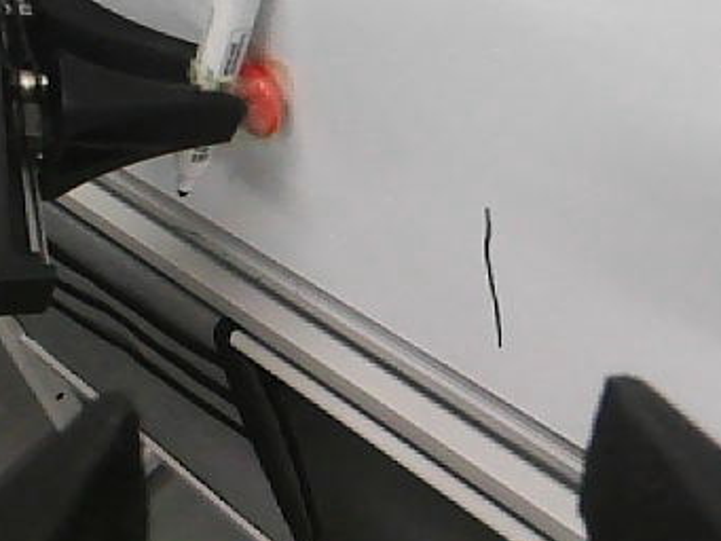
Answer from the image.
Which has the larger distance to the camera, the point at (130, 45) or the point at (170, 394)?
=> point at (170, 394)
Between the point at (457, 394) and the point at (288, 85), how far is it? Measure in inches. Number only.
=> 5.7
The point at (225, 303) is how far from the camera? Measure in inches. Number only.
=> 21.4
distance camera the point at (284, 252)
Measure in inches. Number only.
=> 18.0
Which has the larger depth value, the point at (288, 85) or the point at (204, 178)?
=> point at (204, 178)
